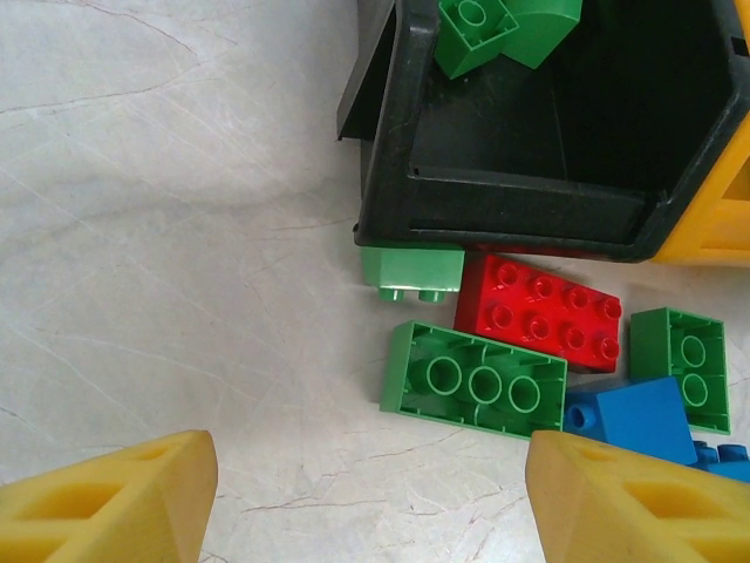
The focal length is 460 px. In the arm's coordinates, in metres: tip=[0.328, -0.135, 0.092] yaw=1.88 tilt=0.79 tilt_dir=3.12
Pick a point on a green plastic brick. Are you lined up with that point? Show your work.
Green plastic brick: pixel (447, 375)
Spot straight below the gripper: (305, 440)
Error right in the image ≈ 0.046 m
Error up in the image ≈ 0.022 m
Image right, in the arm's axes = (cos(yaw), sin(yaw)) = (cos(1.88), sin(1.88)) = (-0.304, 0.953)
Image up, in the arm's axes = (-sin(yaw), cos(yaw)) = (-0.953, -0.304)
Move = error right × image right + error up × image up = 0.046 × (-0.304, 0.953) + 0.022 × (-0.953, -0.304) = (-0.035, 0.037) m
Goal = tip + move = (0.328, -0.135) + (-0.035, 0.037) = (0.293, -0.098) m
Length of the move = √((-0.035)² + 0.037²) = 0.051 m
Lined up (within 0.02 m)? 0.051 ≥ 0.02, so no
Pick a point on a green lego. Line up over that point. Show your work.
Green lego: pixel (394, 270)
Spot straight below the gripper: (305, 440)
Error right in the image ≈ 0.024 m
Error up in the image ≈ 0.056 m
Image right, in the arm's axes = (cos(yaw), sin(yaw)) = (cos(1.88), sin(1.88)) = (-0.304, 0.953)
Image up, in the arm's axes = (-sin(yaw), cos(yaw)) = (-0.953, -0.304)
Move = error right × image right + error up × image up = 0.024 × (-0.304, 0.953) + 0.056 × (-0.953, -0.304) = (-0.061, 0.006) m
Goal = tip + move = (0.328, -0.135) + (-0.061, 0.006) = (0.267, -0.129) m
Length of the move = √((-0.061)² + 0.006²) = 0.061 m
Lined up to begin with (within 0.02 m)? 0.061 ≥ 0.02, so no
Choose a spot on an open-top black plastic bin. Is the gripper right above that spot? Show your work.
Open-top black plastic bin: pixel (579, 155)
Spot straight below the gripper: (305, 440)
Error right in the image ≈ 0.116 m
Error up in the image ≈ 0.120 m
Image right, in the arm's axes = (cos(yaw), sin(yaw)) = (cos(1.88), sin(1.88)) = (-0.304, 0.953)
Image up, in the arm's axes = (-sin(yaw), cos(yaw)) = (-0.953, -0.304)
Move = error right × image right + error up × image up = 0.116 × (-0.304, 0.953) + 0.120 × (-0.953, -0.304) = (-0.150, 0.074) m
Goal = tip + move = (0.328, -0.135) + (-0.150, 0.074) = (0.178, -0.061) m
Length of the move = √((-0.150)² + 0.074²) = 0.167 m
Lined up (within 0.02 m)? 0.167 ≥ 0.02, so no
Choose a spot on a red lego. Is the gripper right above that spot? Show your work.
Red lego: pixel (513, 304)
Spot straight below the gripper: (305, 440)
Error right in the image ≈ 0.073 m
Error up in the image ≈ 0.049 m
Image right, in the arm's axes = (cos(yaw), sin(yaw)) = (cos(1.88), sin(1.88)) = (-0.304, 0.953)
Image up, in the arm's axes = (-sin(yaw), cos(yaw)) = (-0.953, -0.304)
Move = error right × image right + error up × image up = 0.073 × (-0.304, 0.953) + 0.049 × (-0.953, -0.304) = (-0.069, 0.055) m
Goal = tip + move = (0.328, -0.135) + (-0.069, 0.055) = (0.259, -0.080) m
Length of the move = √((-0.069)² + 0.055²) = 0.088 m
Lined up (within 0.02 m)? 0.088 ≥ 0.02, so no
